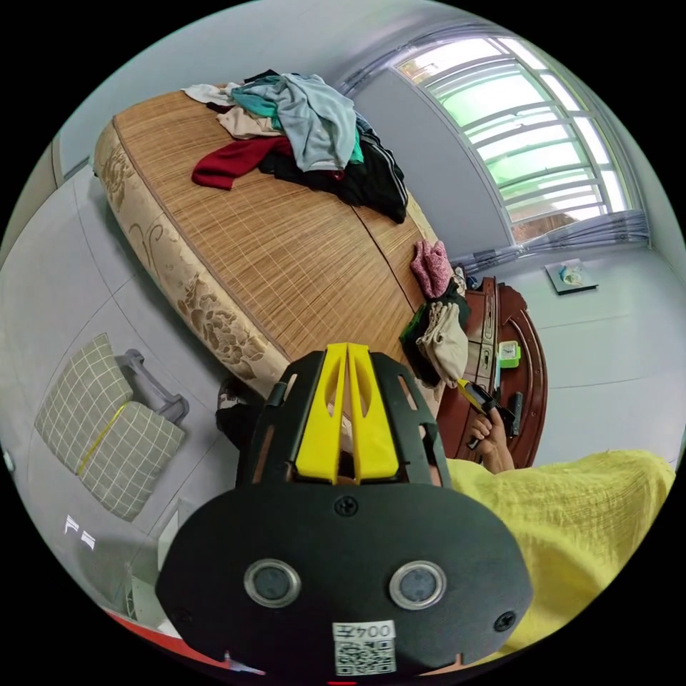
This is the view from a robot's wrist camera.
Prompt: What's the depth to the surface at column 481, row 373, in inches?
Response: I'd estimate 46.9 in.

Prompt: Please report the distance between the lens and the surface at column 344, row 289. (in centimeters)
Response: About 75.9 cm.

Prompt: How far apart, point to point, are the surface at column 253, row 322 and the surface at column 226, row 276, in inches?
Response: approx 5.8 in

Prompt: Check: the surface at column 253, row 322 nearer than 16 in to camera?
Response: nope

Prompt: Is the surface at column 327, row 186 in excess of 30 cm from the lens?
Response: yep

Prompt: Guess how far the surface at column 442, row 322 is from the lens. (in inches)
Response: Close to 37.4 in.

